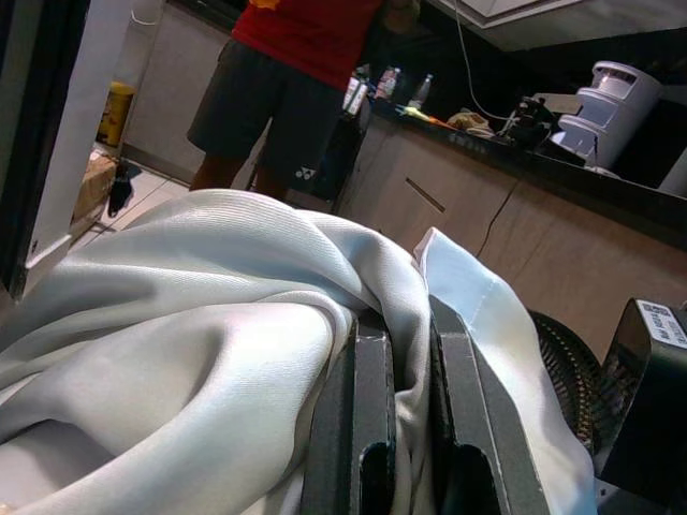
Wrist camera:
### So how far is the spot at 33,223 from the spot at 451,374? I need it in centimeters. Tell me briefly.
108.0 centimetres

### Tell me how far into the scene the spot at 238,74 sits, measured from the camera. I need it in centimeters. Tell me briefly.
Looks like 110.2 centimetres.

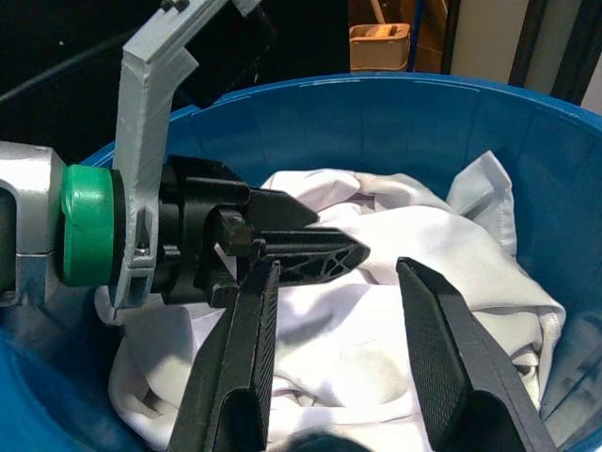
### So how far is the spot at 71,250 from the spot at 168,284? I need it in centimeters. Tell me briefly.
3.6 centimetres

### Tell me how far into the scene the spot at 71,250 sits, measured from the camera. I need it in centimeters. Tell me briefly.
Looks like 12.4 centimetres.

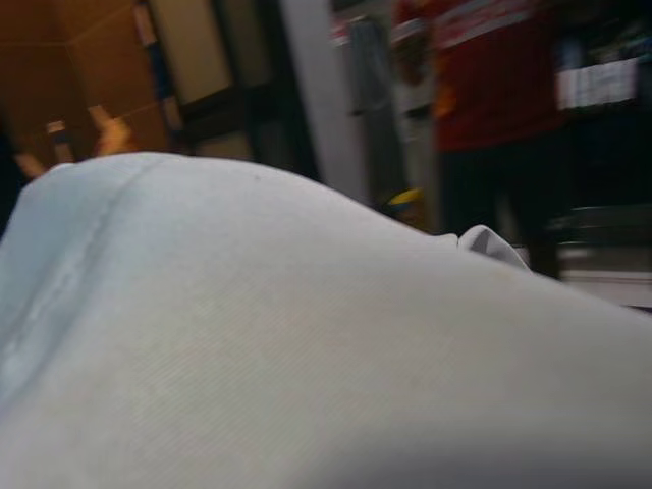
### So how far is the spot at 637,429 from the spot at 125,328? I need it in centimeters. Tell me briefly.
8.1 centimetres

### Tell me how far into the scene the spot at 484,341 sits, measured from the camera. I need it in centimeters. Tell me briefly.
Looks like 6.5 centimetres.

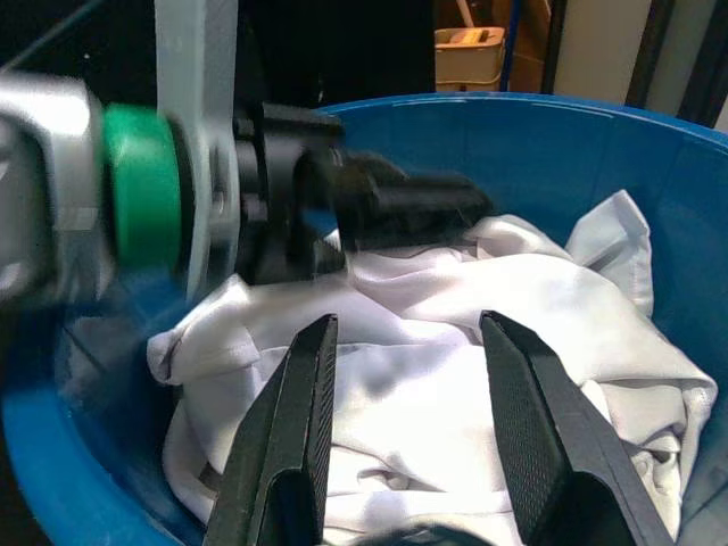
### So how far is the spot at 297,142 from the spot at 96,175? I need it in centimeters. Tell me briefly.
5.9 centimetres

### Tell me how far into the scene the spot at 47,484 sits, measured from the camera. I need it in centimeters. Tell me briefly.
Looks like 10.8 centimetres.

